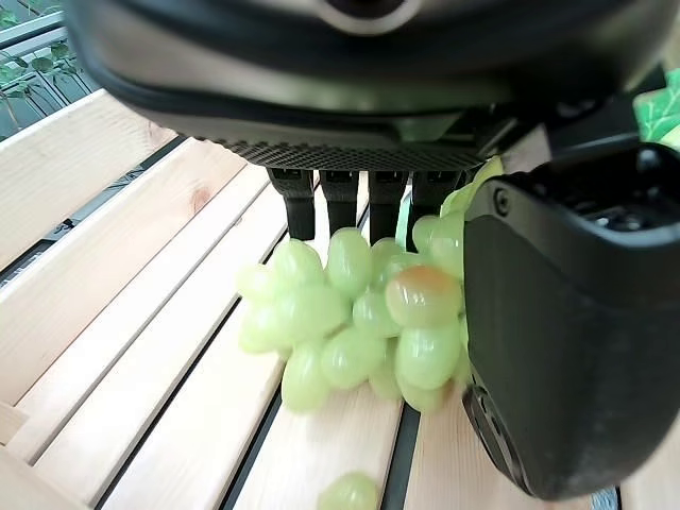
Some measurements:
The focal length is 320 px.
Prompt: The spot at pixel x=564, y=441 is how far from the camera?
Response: Approximately 62 millimeters.

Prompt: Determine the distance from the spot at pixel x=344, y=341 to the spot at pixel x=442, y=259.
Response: Approximately 48 millimeters.

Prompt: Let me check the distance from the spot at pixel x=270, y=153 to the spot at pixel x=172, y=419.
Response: Approximately 171 millimeters.

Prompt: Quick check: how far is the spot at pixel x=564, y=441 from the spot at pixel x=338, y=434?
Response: Approximately 101 millimeters.

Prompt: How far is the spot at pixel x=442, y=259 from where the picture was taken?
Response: Approximately 113 millimeters.

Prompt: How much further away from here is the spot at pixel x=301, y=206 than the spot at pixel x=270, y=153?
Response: Approximately 56 millimeters.

